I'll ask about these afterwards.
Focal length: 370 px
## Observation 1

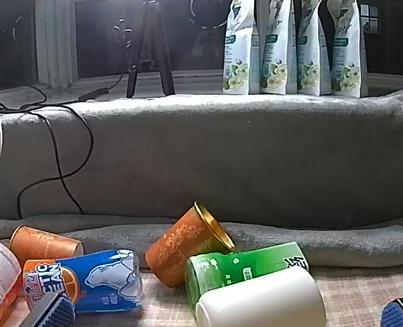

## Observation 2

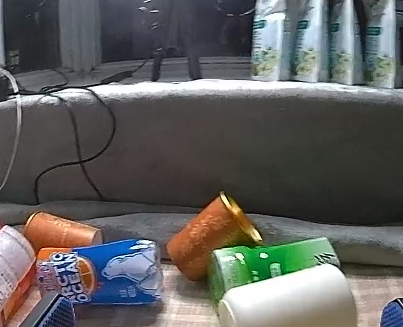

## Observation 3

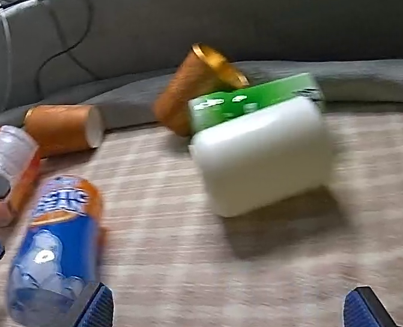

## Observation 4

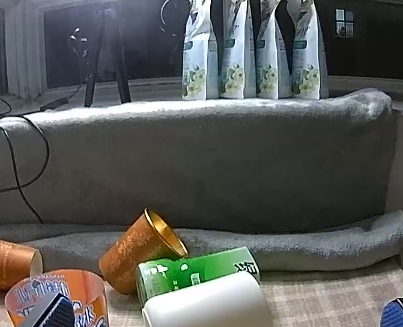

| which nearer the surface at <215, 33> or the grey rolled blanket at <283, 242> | grey rolled blanket at <283, 242> |
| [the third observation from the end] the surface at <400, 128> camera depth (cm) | 39.5 |
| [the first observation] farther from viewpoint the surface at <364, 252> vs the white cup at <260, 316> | surface at <364, 252> |
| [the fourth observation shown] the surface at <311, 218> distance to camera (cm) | 47.1 |
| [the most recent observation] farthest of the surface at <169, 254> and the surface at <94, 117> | surface at <94, 117> |
